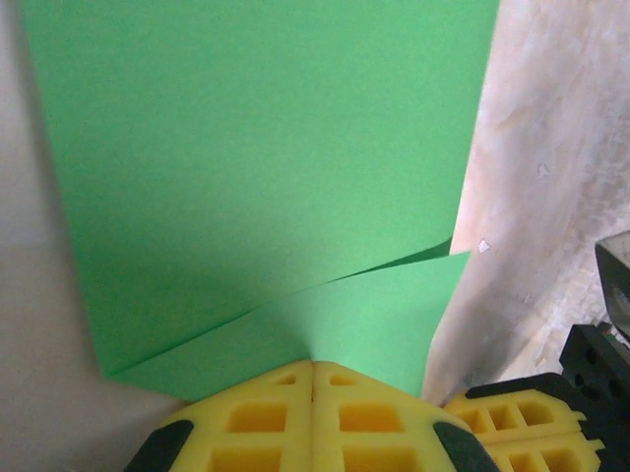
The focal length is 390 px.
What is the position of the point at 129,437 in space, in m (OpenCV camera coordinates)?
(-0.031, 0.034, 0.066)

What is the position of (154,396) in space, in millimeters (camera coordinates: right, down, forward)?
(-27, 27, 67)

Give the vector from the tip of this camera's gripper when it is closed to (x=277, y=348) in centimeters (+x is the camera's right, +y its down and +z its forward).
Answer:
(-0.8, -1.1, -1.1)

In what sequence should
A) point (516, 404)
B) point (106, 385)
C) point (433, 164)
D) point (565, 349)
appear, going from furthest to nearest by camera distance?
point (565, 349) → point (516, 404) → point (433, 164) → point (106, 385)

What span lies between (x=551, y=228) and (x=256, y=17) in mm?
197

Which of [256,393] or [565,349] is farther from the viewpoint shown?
[565,349]

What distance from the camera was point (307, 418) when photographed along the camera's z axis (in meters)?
0.065

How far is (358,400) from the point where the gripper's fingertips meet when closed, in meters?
0.024

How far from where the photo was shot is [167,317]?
6.4 cm

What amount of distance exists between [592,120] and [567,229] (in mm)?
61

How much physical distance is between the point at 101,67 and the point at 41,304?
32 millimetres

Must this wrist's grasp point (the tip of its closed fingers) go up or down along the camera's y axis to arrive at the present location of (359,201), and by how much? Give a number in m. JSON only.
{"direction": "up", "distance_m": 0.043}

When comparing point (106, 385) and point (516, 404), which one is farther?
point (516, 404)

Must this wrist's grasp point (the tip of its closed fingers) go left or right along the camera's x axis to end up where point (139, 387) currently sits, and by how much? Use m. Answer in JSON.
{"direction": "left", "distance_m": 0.029}

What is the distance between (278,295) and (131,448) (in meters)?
0.037

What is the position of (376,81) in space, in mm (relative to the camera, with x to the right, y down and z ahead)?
(14, -33, 81)

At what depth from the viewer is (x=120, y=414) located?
0.064m

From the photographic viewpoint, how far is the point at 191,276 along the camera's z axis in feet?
0.212

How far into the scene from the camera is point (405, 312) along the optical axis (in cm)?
11.7

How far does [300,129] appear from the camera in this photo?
0.072m

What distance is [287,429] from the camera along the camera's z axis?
62 millimetres

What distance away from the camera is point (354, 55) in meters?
0.075

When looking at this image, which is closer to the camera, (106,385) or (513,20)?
(106,385)

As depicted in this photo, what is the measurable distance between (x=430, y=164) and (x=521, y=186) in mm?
73

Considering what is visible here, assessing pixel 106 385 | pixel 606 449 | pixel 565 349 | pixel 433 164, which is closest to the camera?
pixel 106 385

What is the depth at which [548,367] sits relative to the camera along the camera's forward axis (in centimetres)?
29.3
